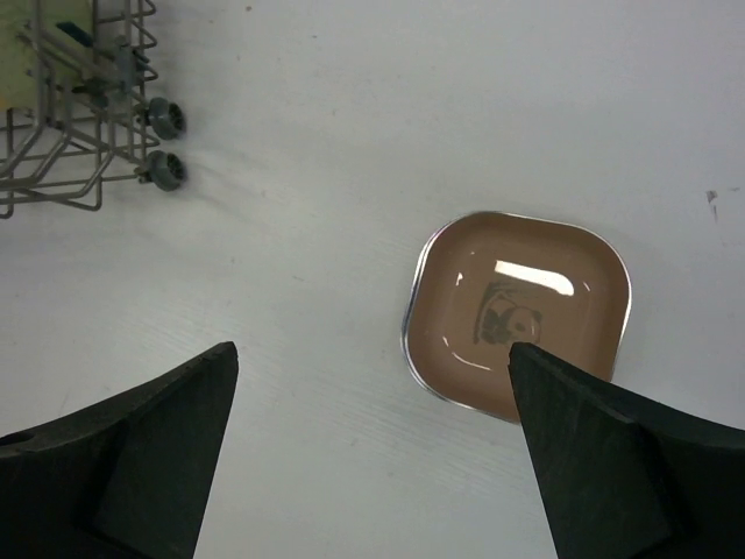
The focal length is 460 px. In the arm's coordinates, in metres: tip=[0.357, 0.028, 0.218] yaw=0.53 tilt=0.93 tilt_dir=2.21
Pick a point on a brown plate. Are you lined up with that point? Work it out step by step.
Brown plate: pixel (518, 315)
Going straight down, the gripper lands at: (413, 334)
Error right in the image ≈ 0.081 m
Error up in the image ≈ 0.015 m
Image right, in the arm's axes = (cos(yaw), sin(yaw)) = (cos(0.53), sin(0.53)) = (0.863, 0.506)
Image up, in the arm's axes = (-sin(yaw), cos(yaw)) = (-0.506, 0.863)
Move = error right * image right + error up * image up = 0.081 * (0.863, 0.506) + 0.015 * (-0.506, 0.863) = (0.062, 0.054) m
Target = tip + move = (0.357, 0.028) + (0.062, 0.054) = (0.419, 0.082) m
Distance to move = sqrt(0.062^2 + 0.054^2) = 0.082 m
Lined up (within 0.02 m)? 0.082 >= 0.02, so no
